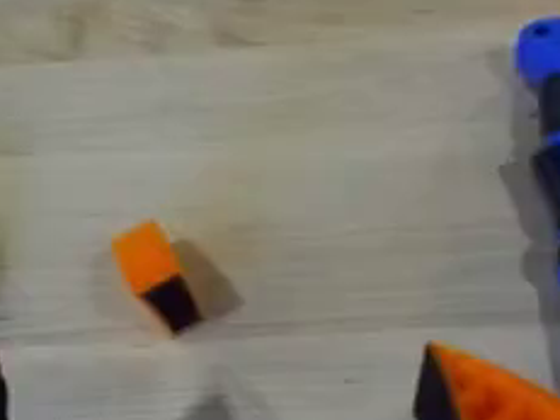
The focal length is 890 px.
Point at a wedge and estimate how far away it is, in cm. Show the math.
Position in the image: (158, 273)
Opposite edges: (128, 293), (183, 266)
Span in pixels = √((183 − 128)² + (293 − 266)²) = 61 px
Real span ≈ 2.2 cm
Depth = focal length × real span ÷ span in pixels = 890 × 2.2 ÷ 61 = 32.1 cm
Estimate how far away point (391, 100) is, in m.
0.403
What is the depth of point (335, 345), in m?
0.387
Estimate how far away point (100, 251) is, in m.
0.406
